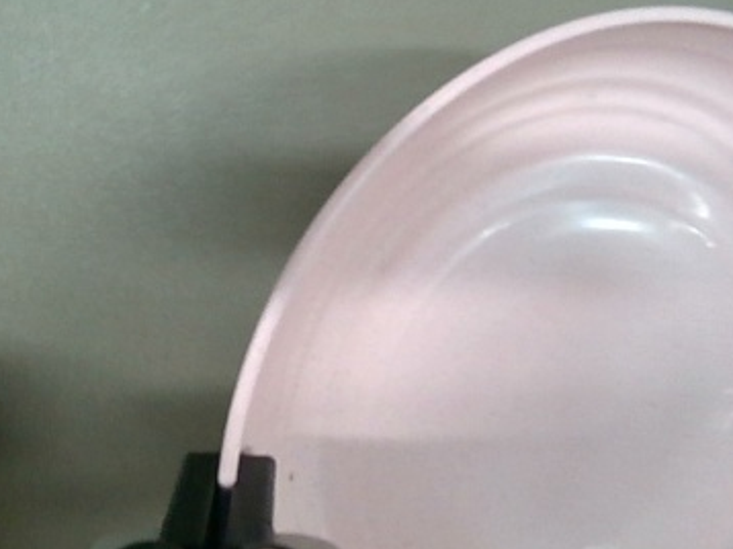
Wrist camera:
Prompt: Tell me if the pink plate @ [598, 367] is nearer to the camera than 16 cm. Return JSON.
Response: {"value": false}

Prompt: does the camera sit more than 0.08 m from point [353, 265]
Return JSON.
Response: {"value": true}

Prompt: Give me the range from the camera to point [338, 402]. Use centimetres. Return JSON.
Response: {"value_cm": 18.3}

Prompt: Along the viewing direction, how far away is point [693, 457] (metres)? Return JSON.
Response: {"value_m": 0.208}

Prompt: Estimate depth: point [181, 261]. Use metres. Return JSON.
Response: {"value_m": 0.235}

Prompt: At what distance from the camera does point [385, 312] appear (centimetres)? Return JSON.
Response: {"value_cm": 18.4}

